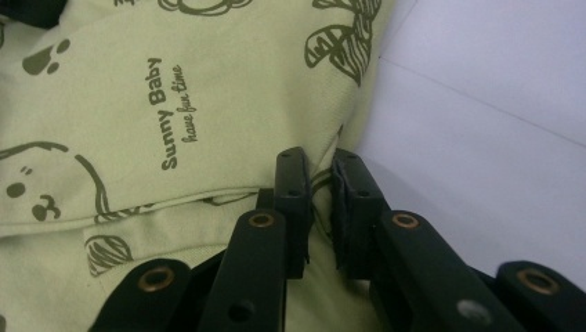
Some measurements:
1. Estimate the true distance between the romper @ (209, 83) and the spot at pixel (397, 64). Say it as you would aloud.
Eight centimetres
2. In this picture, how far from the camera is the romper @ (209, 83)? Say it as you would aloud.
Ten centimetres
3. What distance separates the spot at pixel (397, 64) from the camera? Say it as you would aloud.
Thirteen centimetres
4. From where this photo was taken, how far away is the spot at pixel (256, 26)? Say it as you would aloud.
Ten centimetres
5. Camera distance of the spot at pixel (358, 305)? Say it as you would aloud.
Nine centimetres
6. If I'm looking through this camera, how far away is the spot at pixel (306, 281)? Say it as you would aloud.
Nine centimetres
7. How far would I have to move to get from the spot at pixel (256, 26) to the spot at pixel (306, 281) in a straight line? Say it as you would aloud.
Eight centimetres
